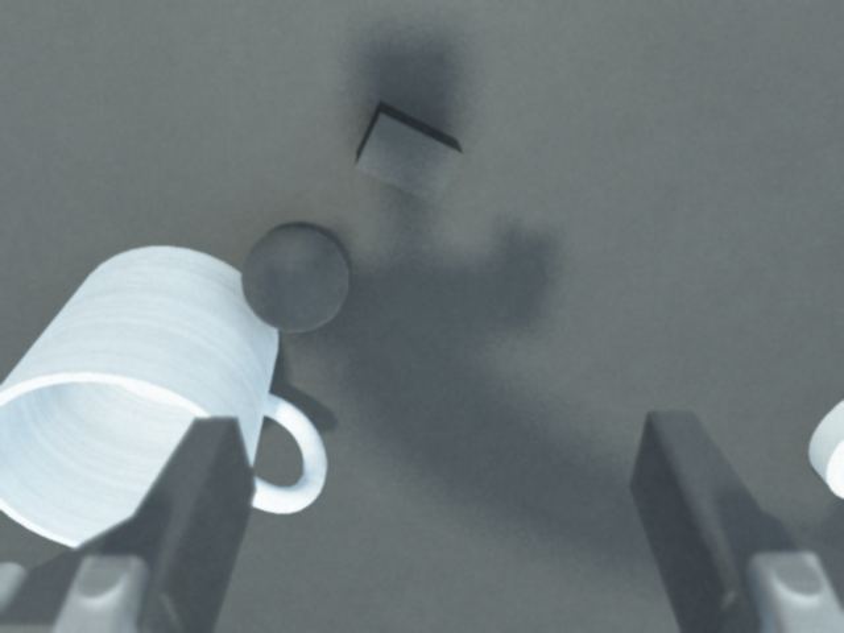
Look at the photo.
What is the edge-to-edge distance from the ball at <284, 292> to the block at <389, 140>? 3.2 cm
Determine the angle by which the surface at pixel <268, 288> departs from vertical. 60 degrees
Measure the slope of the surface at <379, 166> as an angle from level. 0 degrees
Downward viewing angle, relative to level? 56 degrees
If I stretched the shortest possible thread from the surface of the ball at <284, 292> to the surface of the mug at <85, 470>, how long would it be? 0.5 cm
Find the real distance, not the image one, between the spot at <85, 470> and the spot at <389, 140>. 18.3 cm
